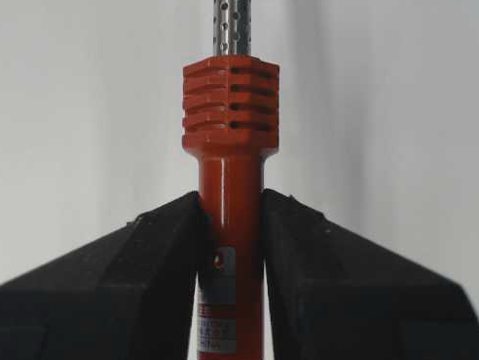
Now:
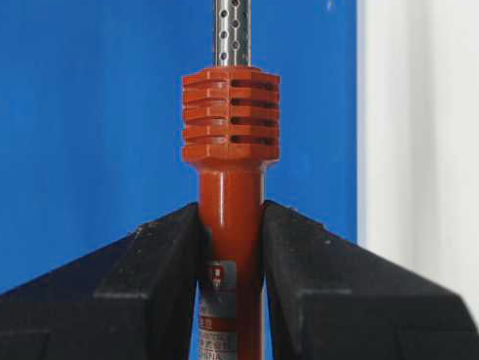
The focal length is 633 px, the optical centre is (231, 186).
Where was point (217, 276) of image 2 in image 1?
moved
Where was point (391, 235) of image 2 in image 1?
out of view
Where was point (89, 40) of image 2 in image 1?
out of view
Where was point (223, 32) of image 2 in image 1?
moved
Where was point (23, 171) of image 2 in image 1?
out of view
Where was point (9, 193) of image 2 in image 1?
out of view
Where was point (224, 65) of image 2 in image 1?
moved
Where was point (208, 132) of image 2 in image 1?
moved
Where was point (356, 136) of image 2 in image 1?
out of view
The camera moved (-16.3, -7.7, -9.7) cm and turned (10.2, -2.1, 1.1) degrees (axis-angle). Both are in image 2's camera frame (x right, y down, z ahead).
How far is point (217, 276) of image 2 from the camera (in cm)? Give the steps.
In image 1: it moved, so can't triangulate
Depth: about 14.8 cm
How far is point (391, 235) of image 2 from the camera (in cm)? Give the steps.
In image 1: out of view, so can't triangulate
Depth: about 30.2 cm
